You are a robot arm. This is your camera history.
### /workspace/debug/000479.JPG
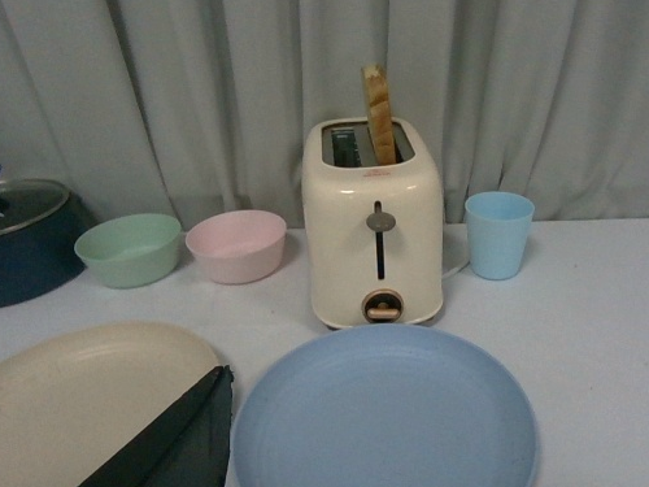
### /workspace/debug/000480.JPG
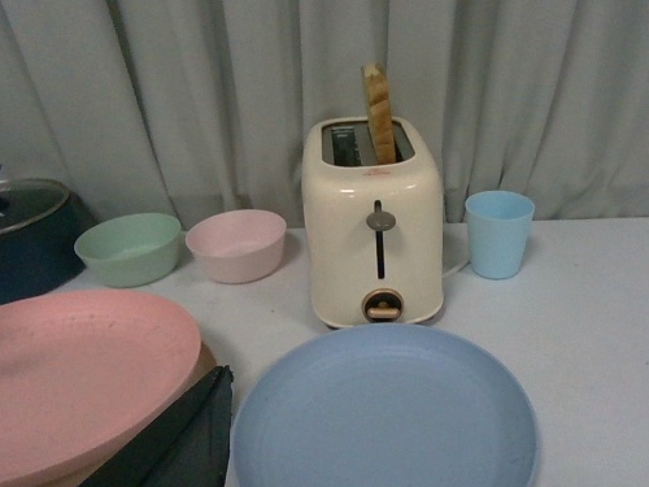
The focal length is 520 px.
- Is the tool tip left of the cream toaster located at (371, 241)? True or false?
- False.
